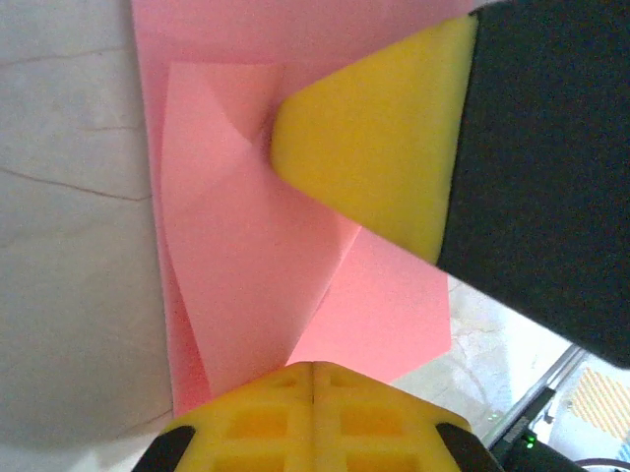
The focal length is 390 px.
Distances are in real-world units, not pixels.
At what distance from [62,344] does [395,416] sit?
0.195ft

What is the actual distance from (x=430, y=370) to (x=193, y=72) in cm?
16.4

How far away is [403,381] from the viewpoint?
0.537 ft

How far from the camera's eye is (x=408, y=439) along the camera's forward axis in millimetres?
59

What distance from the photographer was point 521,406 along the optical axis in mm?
360

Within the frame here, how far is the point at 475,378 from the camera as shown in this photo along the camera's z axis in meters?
0.231

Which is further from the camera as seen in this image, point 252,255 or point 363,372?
point 363,372

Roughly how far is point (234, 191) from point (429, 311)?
0.364 ft

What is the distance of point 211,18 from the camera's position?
0.065 metres

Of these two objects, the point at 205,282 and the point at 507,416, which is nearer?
the point at 205,282

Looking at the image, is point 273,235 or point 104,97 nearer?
point 104,97

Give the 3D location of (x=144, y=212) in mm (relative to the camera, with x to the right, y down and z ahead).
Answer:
(-29, -4, 68)

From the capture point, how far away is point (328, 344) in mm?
120

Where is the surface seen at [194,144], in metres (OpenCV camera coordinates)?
(-0.021, -0.017, 0.070)

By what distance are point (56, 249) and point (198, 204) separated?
0.024 meters

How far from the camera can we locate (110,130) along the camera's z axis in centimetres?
6.1

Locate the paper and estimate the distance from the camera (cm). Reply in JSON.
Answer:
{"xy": [247, 247], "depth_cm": 8.5}

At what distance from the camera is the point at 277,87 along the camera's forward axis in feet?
0.255
